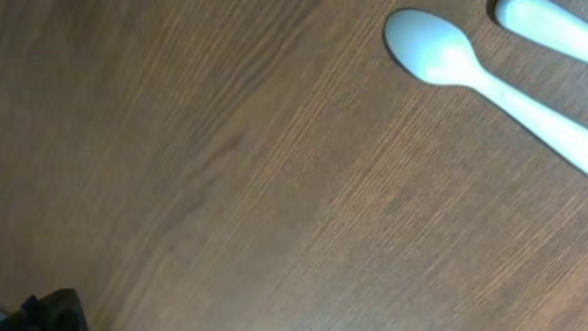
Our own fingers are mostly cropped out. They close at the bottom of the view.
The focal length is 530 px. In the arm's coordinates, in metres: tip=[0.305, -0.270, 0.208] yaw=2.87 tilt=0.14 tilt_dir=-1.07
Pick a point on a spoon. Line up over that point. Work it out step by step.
Spoon: pixel (429, 45)
Going straight down, the gripper lands at: (382, 63)
Offset right in the image ≈ 0.025 m
Offset up in the image ≈ 0.012 m
Image right, in the arm's axes = (cos(yaw), sin(yaw)) = (cos(2.87), sin(2.87)) = (-0.963, 0.268)
Image up, in the arm's axes = (-sin(yaw), cos(yaw)) = (-0.268, -0.963)
Move = offset right × image right + offset up × image up = 0.025 × (-0.963, 0.268) + 0.012 × (-0.268, -0.963) = (-0.027, -0.005) m
Target = tip + move = (0.305, -0.270) + (-0.027, -0.005) = (0.278, -0.275) m
Length of the move = √((-0.027)² + (-0.005)²) = 0.027 m
Lined up to begin with (within 0.02 m)? 0.027 ≥ 0.02, so no
